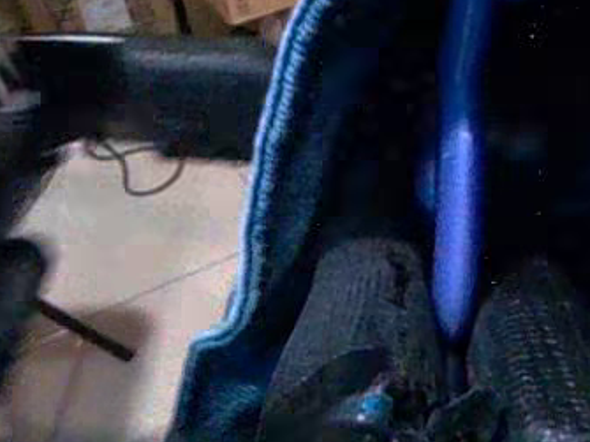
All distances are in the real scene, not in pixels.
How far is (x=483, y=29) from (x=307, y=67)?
2.2cm

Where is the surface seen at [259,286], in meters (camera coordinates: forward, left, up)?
(0.098, 0.004, -0.009)

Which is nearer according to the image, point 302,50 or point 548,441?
point 548,441

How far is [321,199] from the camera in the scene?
9.4cm

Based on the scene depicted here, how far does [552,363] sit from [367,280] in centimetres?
2.0

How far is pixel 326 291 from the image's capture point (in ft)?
0.241

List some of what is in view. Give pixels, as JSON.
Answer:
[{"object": "purple hanger", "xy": [460, 208]}]

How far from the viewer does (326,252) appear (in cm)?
8.1

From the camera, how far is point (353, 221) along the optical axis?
0.085 metres

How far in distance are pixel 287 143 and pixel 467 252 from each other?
2.8 cm

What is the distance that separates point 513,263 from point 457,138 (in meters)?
0.014

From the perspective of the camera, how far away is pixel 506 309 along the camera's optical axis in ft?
0.216

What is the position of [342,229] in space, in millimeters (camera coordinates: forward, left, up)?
(83, -6, -1)

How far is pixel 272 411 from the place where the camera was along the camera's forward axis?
6.5 centimetres

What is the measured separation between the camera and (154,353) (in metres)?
1.066

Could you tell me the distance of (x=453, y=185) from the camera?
0.071 m
